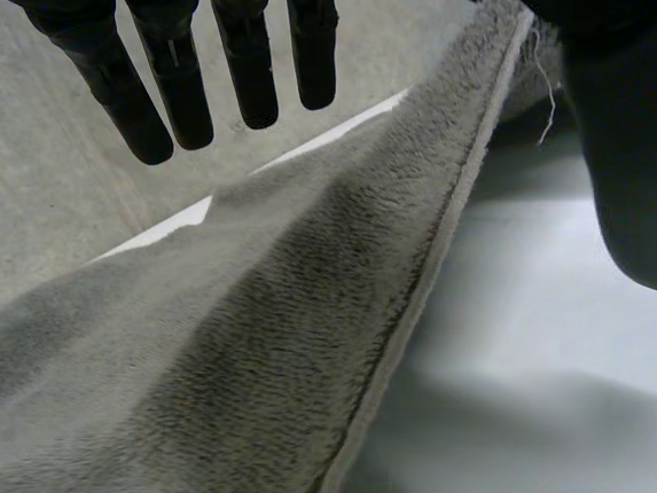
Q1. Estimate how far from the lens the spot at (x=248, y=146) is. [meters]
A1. 0.731 meters

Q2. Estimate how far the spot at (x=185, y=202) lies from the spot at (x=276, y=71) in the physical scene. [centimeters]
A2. 26.8 centimeters

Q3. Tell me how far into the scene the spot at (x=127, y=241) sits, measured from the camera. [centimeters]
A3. 63.8 centimeters

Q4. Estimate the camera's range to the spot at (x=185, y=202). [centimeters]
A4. 68.1 centimeters

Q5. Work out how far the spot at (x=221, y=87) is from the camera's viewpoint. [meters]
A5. 0.696 meters

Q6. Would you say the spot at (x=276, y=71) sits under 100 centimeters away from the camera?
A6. yes

